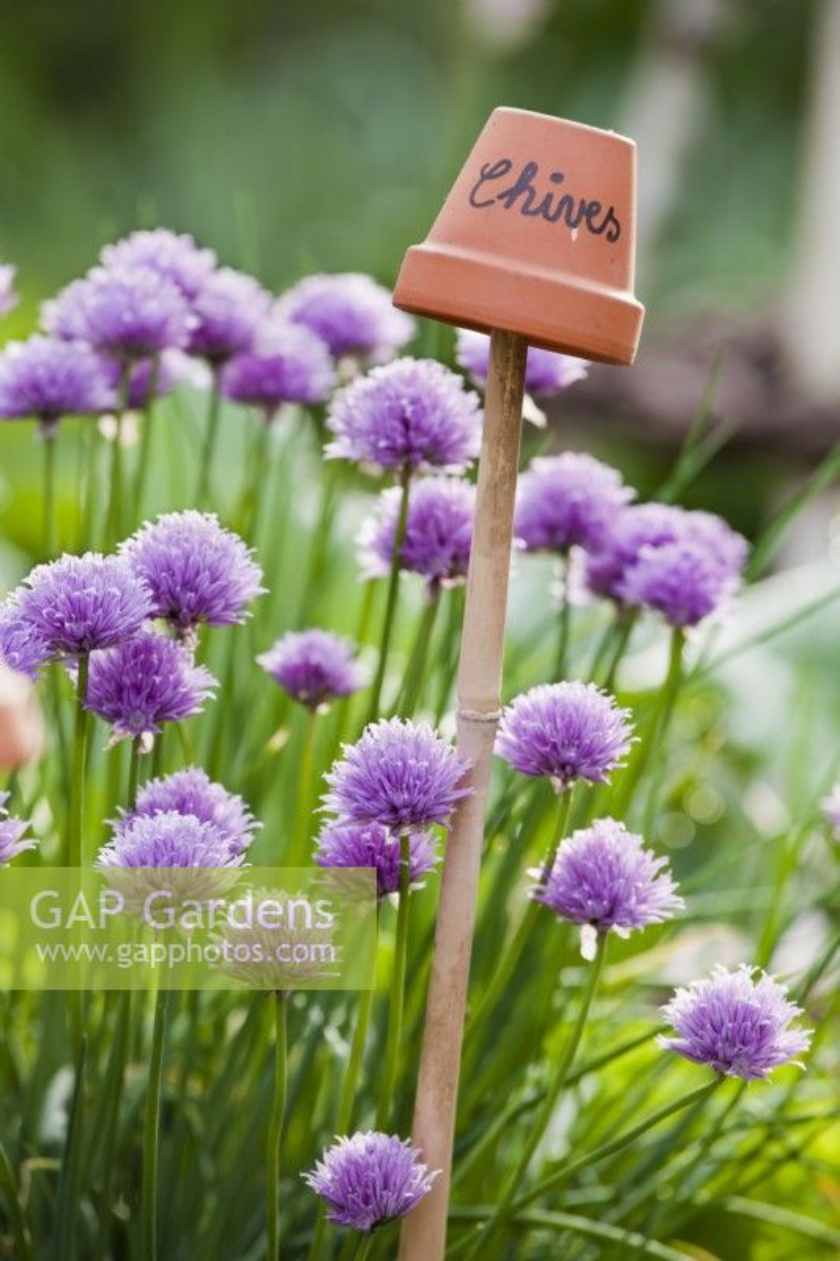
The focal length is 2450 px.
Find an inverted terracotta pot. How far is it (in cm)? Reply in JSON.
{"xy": [536, 240], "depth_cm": 59.3}
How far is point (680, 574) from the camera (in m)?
0.712
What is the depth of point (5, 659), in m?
0.564
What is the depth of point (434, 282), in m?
0.591
